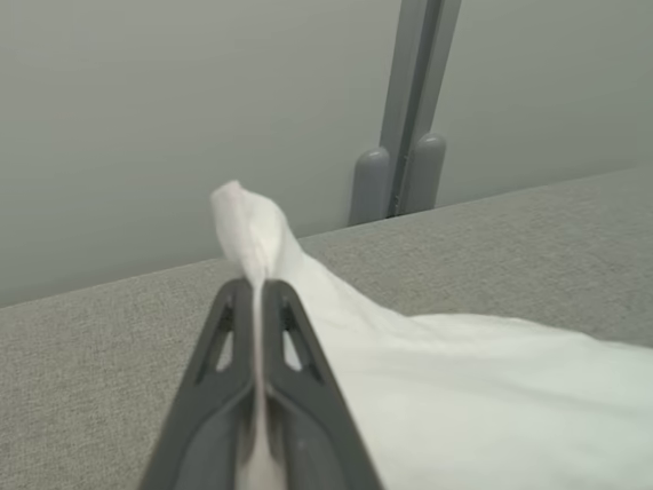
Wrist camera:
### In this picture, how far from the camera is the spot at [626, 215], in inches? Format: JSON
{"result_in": 13.8}

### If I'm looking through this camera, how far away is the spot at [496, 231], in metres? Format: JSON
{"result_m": 0.326}

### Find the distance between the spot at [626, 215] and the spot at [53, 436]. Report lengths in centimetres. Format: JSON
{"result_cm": 33.0}

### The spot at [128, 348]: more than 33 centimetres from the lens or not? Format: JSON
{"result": false}

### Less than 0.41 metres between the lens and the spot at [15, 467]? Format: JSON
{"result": true}

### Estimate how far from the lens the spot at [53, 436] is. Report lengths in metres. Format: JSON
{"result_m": 0.195}

